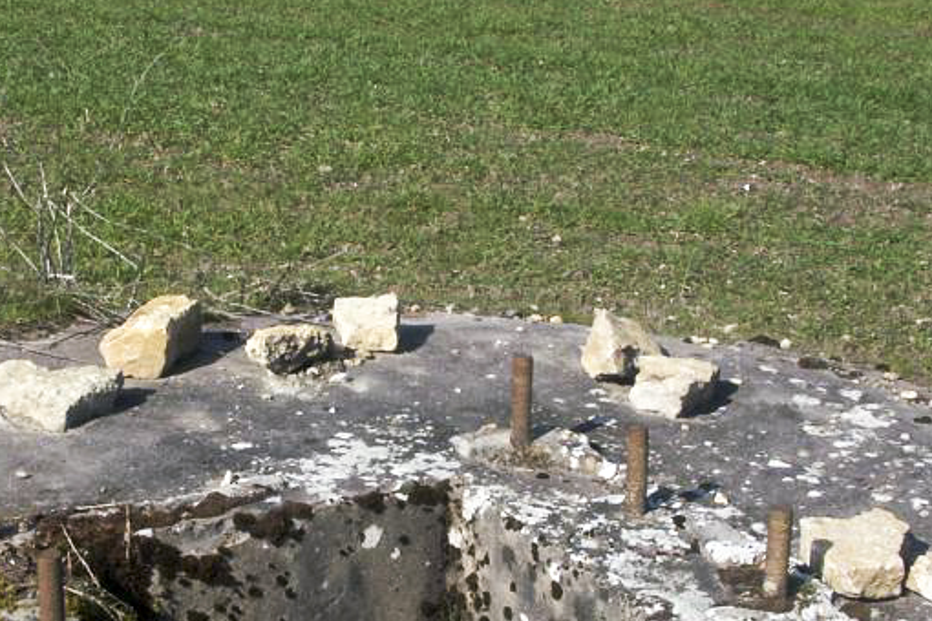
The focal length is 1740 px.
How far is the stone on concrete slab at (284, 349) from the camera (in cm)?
591.8
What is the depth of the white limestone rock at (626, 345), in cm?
592.6
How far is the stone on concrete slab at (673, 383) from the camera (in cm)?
561.5
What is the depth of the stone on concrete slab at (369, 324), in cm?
615.2
